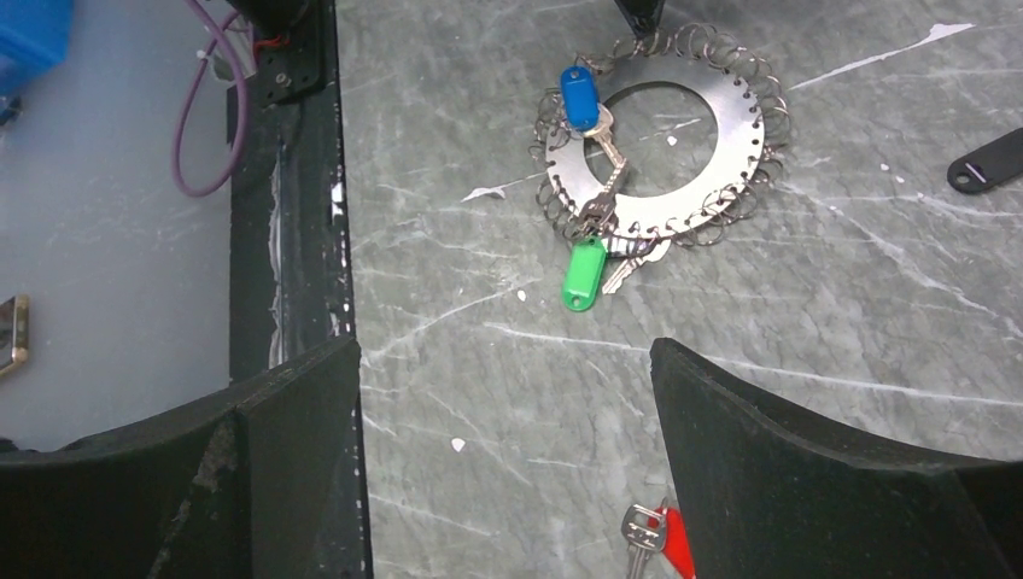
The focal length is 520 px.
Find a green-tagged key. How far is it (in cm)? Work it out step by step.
Position in the image: (584, 274)
Edges: (575, 312), (592, 236)
Size in the image = sqrt((592 - 575)^2 + (312 - 236)^2) = 78 px
True size ≈ 5.0 cm
Depth = focal length * true size / size in the image = 520 * 5.0 / 78 = 33.3 cm
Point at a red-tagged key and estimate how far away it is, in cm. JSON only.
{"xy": [658, 537], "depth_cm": 28.8}
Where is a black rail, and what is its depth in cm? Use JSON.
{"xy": [290, 241], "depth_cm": 43.6}
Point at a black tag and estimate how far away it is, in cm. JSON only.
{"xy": [987, 159], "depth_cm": 27.7}
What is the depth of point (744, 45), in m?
0.345
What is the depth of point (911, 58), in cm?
30.7
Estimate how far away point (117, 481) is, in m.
0.062
